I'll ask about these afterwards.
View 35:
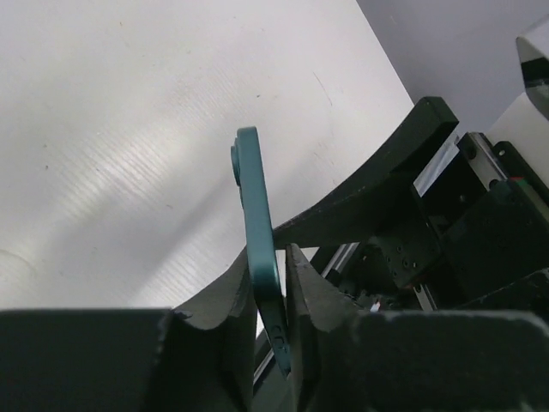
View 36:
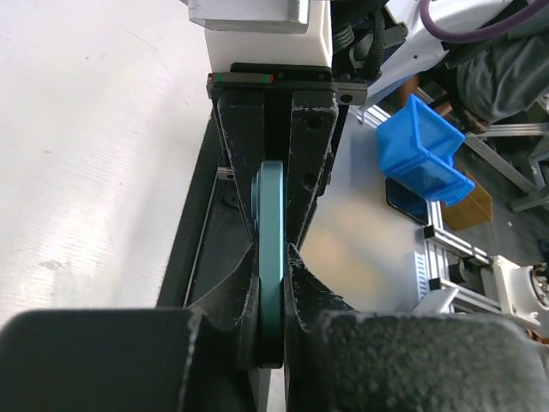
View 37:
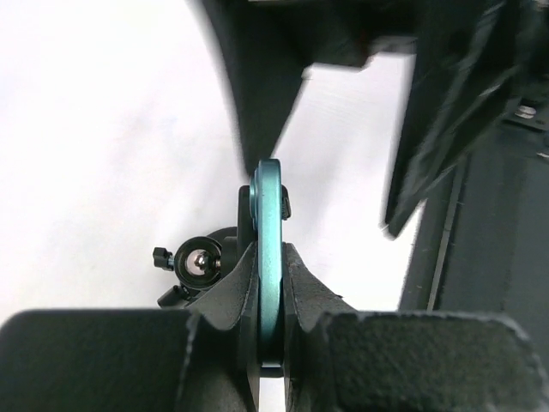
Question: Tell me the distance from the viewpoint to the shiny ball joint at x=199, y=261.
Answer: about 0.170 m

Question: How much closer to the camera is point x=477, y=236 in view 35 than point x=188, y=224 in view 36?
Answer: 0.298 m

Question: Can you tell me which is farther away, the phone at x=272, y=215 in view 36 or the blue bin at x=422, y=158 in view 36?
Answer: the blue bin

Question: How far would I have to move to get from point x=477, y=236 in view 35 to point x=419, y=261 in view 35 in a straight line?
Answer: about 0.042 m

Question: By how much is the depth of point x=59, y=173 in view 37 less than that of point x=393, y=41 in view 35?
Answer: 0.142 m

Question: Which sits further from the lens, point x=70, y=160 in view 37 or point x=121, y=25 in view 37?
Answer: point x=121, y=25 in view 37

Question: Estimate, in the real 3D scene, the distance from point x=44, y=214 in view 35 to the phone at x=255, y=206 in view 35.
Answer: about 0.233 m

